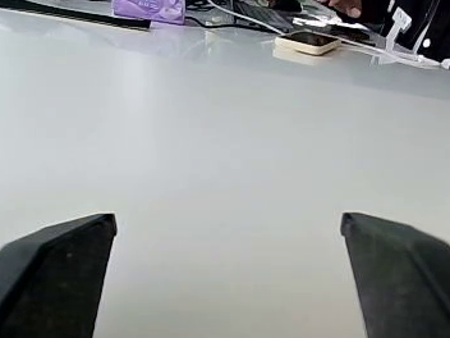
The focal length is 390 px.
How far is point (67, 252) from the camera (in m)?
0.076
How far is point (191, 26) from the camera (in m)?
0.619
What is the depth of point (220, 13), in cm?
79.6
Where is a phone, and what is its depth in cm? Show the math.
Location: (311, 44)
Opposite edges: (280, 35), (334, 49)
Apparent size = sqrt((334 - 280)^2 + (49 - 35)^2) = 56 px
True size ≈ 9.8 cm
Distance = focal length * true size / apparent size = 390 * 9.8 / 56 = 68.3 cm
